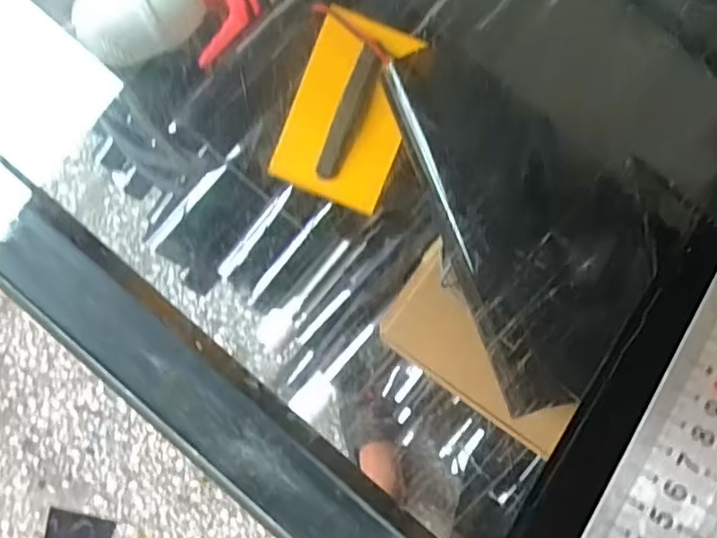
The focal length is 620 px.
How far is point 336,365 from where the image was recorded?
84.3 cm

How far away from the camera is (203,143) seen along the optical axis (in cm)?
92.4

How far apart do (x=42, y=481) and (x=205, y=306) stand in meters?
0.422

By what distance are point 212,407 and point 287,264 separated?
658mm

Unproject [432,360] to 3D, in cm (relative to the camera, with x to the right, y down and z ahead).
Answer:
(8.9, 11.1, 74.5)

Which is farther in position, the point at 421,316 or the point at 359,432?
the point at 359,432

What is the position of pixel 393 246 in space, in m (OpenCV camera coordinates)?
(0.048, -0.032, 0.864)

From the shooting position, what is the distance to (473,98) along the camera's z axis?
709 mm

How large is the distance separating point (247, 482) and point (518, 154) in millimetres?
550

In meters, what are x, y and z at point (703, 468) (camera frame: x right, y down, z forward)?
(0.113, 0.066, 0.198)

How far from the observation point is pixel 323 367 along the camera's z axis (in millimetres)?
855

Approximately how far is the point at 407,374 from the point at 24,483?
2.430 ft

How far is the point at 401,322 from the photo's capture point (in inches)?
29.77

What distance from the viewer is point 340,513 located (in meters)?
0.241

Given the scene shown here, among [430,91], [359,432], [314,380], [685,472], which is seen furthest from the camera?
[359,432]

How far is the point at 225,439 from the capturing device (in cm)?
24.5

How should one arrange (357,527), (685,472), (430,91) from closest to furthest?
(685,472), (357,527), (430,91)

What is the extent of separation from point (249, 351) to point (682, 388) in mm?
953

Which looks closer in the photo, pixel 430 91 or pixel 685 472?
pixel 685 472

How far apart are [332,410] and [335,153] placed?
20.20 inches

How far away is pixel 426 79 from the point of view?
733mm

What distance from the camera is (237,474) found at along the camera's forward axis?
244 millimetres

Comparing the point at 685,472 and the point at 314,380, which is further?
the point at 314,380
